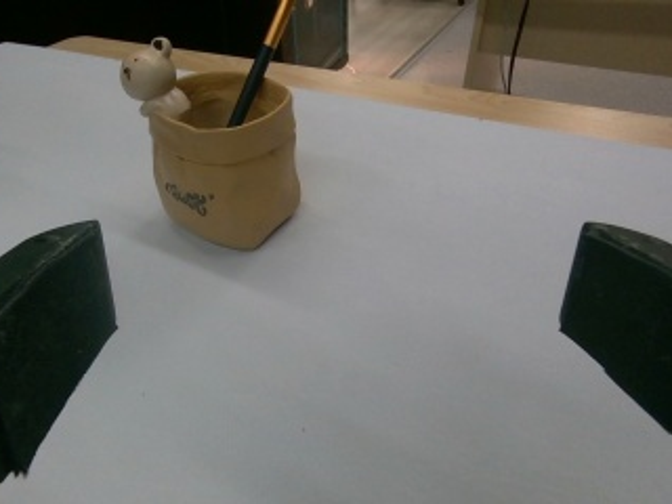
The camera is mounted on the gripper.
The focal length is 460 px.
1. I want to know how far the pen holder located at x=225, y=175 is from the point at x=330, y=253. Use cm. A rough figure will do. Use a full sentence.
The distance of the pen holder located at x=225, y=175 from the point at x=330, y=253 is about 7 centimeters.
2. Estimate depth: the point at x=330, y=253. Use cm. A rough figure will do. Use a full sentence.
The point at x=330, y=253 appears at a camera distance of 26 centimeters.
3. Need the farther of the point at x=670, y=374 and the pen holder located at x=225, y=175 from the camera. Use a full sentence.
Comparing the pen holder located at x=225, y=175 and the point at x=670, y=374, the more distant object is the pen holder located at x=225, y=175.
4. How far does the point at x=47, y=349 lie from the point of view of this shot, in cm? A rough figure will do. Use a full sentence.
Measured from the camera, the point at x=47, y=349 is 7 centimeters away.
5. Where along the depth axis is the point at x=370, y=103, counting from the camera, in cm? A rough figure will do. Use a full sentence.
The distance from the camera to the point at x=370, y=103 is 40 centimeters.
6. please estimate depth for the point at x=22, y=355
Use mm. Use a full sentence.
The camera sees the point at x=22, y=355 at a depth of 61 millimeters.
